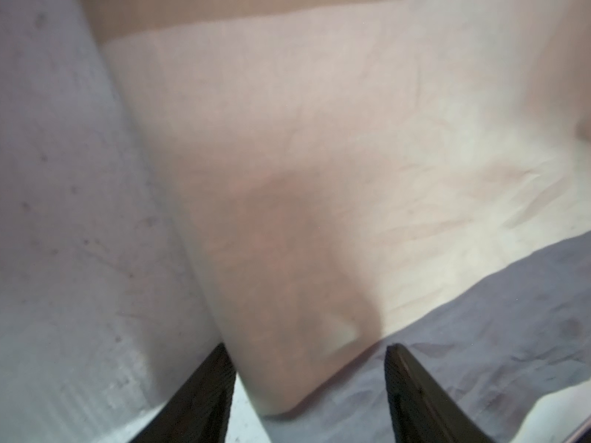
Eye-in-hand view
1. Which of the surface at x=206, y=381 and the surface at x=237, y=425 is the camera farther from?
Given the surface at x=206, y=381 and the surface at x=237, y=425, the farther one from the lens is the surface at x=237, y=425.
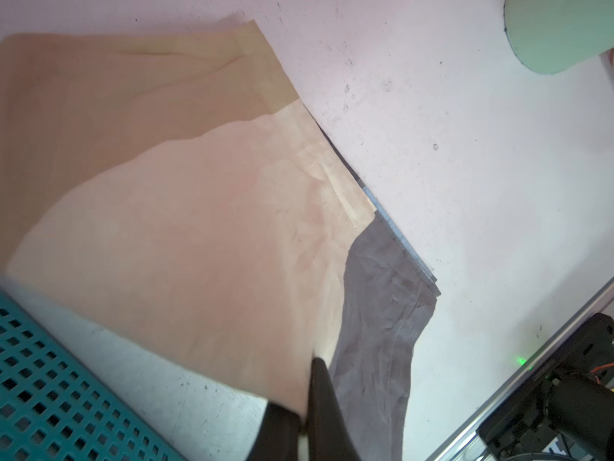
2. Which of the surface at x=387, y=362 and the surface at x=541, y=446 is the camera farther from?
Given the surface at x=387, y=362 and the surface at x=541, y=446, the farther one from the lens is the surface at x=541, y=446.
